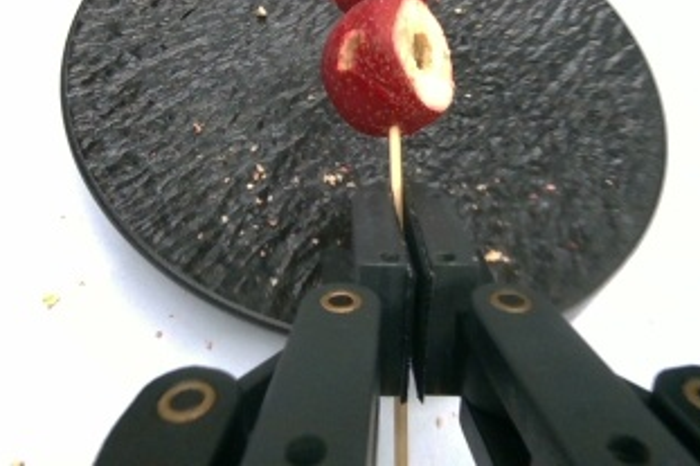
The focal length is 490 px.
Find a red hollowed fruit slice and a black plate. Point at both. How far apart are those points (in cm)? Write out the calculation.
Red hollowed fruit slice: pixel (388, 66), depth ≈ 8.4 cm
Black plate: pixel (226, 165), depth ≈ 15.2 cm
Offset in the image plane ≈ 4.6 cm
Depth offset = 15.2 - 8.4 = 6.8 cm
Straight-line distance = √(offset in the image plane² + depth offset²) = √(4.6² + 6.8²) = 8.2 cm
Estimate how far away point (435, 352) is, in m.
0.077
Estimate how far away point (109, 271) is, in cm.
14.5
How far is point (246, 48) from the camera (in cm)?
18.0
